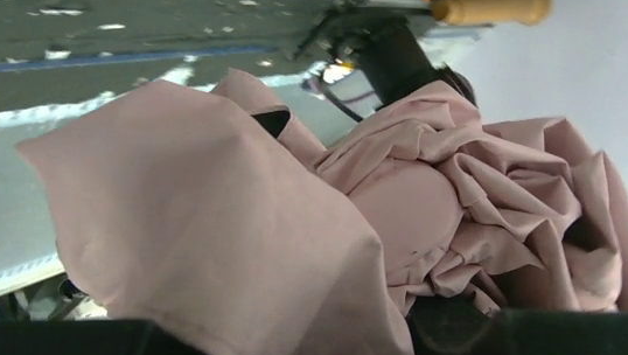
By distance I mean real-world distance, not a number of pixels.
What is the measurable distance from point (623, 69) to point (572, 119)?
0.300 feet

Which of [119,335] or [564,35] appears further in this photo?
[564,35]

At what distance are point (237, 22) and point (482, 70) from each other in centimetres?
49.0

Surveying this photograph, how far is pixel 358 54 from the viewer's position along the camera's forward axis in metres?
0.49

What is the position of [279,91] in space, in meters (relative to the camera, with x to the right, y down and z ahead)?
(-0.034, -0.088, 0.518)

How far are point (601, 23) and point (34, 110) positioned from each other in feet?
2.09

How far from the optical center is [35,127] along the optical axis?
351mm

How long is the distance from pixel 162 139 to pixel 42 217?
501 millimetres

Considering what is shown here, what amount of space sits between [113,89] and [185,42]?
0.192 feet

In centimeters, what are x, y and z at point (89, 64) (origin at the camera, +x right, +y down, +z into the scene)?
(-13.6, -6.9, 31.5)

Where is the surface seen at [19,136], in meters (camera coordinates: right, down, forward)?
(-0.197, -0.028, 0.350)

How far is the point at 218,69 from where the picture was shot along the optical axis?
1.334ft

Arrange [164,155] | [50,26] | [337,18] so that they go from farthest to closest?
1. [337,18]
2. [50,26]
3. [164,155]

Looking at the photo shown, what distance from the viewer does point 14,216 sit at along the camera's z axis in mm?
473

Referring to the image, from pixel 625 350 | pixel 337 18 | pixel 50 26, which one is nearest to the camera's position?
pixel 625 350

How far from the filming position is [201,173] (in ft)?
0.22

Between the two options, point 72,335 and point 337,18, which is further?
point 337,18

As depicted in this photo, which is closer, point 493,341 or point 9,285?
point 493,341

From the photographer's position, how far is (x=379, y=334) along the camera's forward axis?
0.204ft

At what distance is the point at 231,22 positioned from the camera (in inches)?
14.10

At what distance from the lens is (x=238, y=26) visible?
0.37m

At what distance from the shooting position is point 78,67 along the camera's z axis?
311 millimetres

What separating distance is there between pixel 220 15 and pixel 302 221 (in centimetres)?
30.6
